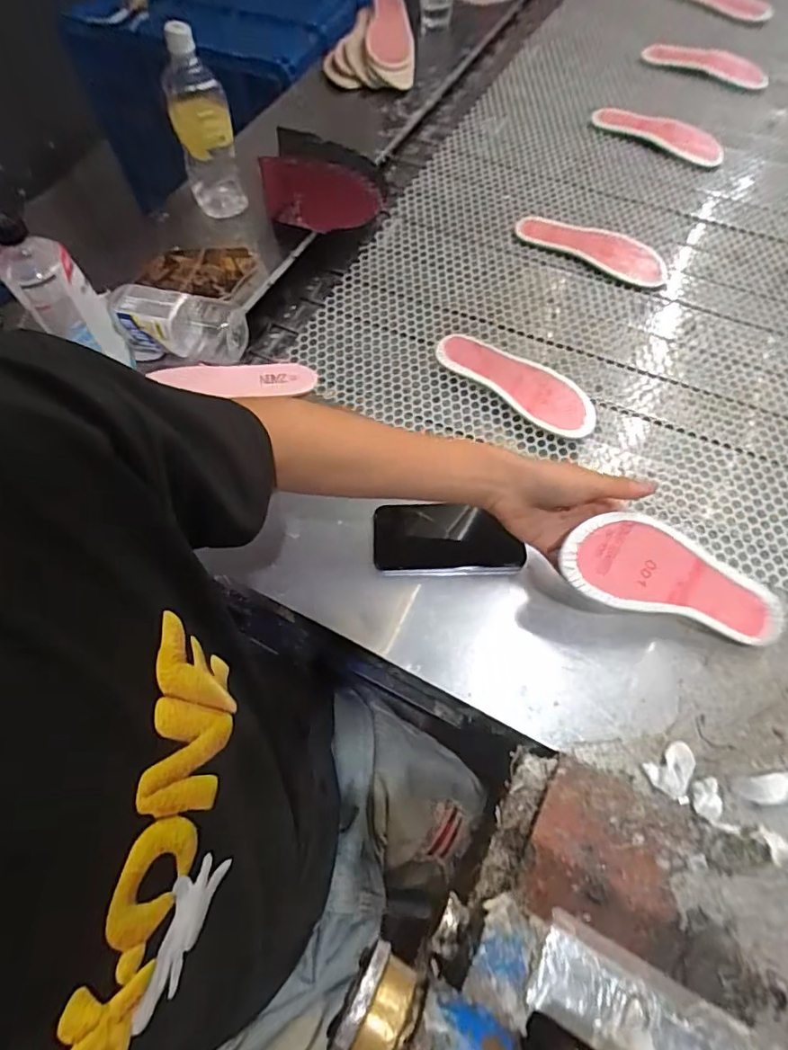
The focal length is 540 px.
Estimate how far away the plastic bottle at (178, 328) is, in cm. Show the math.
Opposite edges: (115, 320), (247, 322)
True size across the view ≈ 16.1 cm
Size in the image = √((247 - 115)² + (322 - 320)²) = 132 px
Distance = focal length × true size / size in the image = 540 × 16.1 / 132 = 65.9 cm
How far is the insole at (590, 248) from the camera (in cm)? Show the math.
Opposite edges: (518, 220), (666, 280)
True size across the view ≈ 24.2 cm
Size in the image = √((666 - 518)² + (280 - 220)²) = 160 px
Distance = focal length × true size / size in the image = 540 × 24.2 / 160 = 81.7 cm
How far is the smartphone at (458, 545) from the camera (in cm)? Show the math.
Opposite edges: (372, 546), (524, 546)
True size across the view ≈ 16.2 cm
Size in the image = 524 - 372 = 152 px
Distance = focal length × true size / size in the image = 540 × 16.2 / 152 = 57.6 cm
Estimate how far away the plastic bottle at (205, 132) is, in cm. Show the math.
Opposite edges: (173, 19), (230, 218)
True size across the view ≈ 27.9 cm
Size in the image = √((230 - 173)² + (218 - 19)²) = 207 px
Distance = focal length × true size / size in the image = 540 × 27.9 / 207 = 72.8 cm
